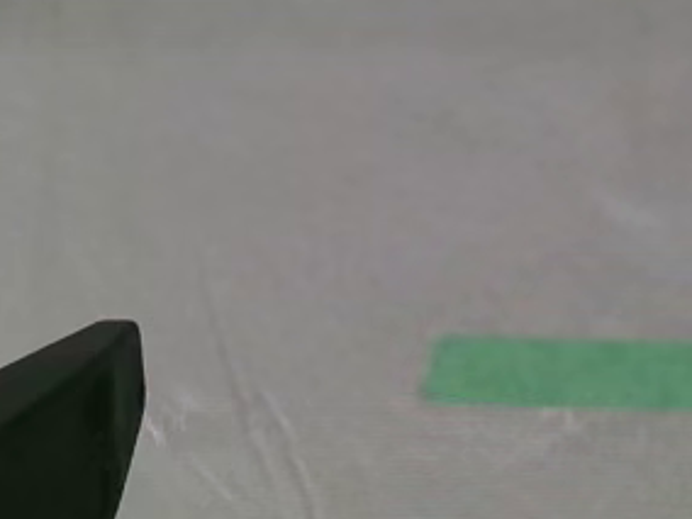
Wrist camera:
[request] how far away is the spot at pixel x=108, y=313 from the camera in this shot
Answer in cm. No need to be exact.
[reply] 28
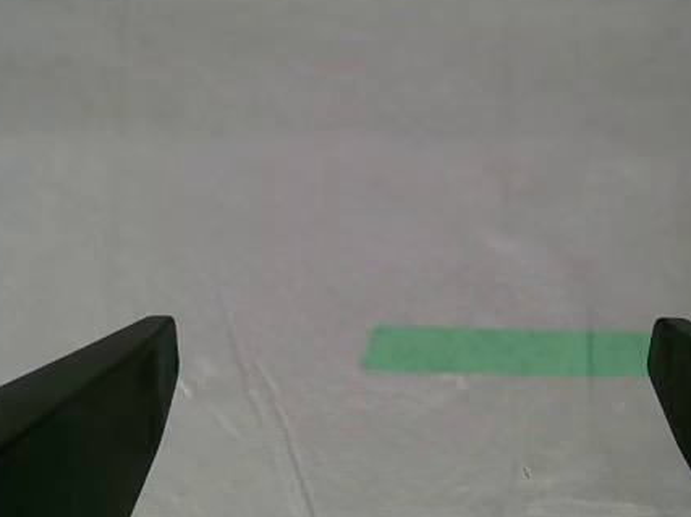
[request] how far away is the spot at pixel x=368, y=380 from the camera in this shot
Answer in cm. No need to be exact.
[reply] 27
